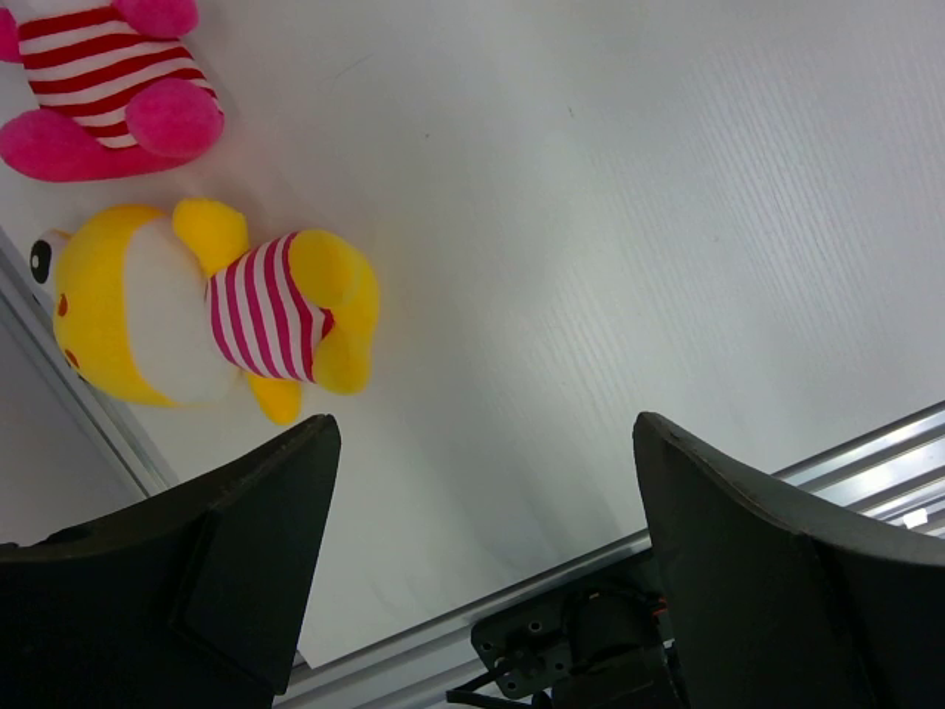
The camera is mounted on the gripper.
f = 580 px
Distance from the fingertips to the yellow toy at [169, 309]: 9.0 inches.
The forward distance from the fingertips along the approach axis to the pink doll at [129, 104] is 7.2 inches.
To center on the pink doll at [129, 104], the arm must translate left.
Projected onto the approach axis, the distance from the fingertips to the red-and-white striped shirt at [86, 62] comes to 8.0 inches.
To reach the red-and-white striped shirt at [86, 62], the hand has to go left.
